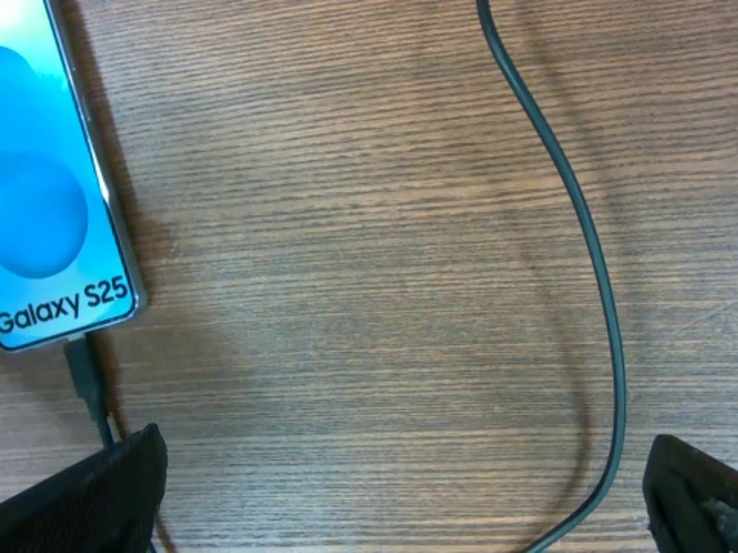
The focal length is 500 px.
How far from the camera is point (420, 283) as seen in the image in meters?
0.189

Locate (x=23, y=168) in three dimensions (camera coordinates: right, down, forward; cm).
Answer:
(-13.8, -4.3, 20.9)

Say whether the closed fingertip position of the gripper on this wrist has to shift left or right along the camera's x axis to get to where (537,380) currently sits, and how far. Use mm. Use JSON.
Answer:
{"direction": "right", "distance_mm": 56}

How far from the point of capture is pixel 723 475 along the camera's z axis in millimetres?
71

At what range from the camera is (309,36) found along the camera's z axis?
0.632ft

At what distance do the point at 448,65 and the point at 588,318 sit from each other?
108 millimetres

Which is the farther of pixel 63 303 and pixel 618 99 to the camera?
pixel 63 303

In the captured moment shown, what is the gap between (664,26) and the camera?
169 mm

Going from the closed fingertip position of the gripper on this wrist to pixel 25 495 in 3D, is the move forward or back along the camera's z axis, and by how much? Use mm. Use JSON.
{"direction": "back", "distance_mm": 24}

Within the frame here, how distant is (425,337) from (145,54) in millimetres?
158

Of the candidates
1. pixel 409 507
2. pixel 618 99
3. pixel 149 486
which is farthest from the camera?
pixel 409 507

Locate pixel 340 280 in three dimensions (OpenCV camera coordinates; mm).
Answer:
(-11, 2, 195)

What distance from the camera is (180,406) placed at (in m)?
0.209

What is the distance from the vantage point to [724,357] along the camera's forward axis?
0.170 metres

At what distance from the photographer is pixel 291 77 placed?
19.5 centimetres

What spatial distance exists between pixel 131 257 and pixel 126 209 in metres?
0.020

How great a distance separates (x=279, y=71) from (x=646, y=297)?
0.534 feet

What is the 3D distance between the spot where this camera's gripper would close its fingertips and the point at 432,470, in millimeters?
107

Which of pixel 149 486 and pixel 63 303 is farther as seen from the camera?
pixel 63 303

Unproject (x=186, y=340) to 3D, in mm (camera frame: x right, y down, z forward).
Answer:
(-73, 26, 207)

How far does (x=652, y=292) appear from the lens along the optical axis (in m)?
0.174

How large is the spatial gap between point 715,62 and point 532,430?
0.487 ft

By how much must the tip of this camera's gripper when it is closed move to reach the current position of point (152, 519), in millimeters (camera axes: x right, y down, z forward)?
(-47, 11, 1)

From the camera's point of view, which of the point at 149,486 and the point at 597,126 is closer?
the point at 149,486

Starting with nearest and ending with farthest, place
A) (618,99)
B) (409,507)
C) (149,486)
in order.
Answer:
(149,486) < (618,99) < (409,507)

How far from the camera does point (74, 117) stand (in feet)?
0.665

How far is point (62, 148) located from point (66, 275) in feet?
0.166
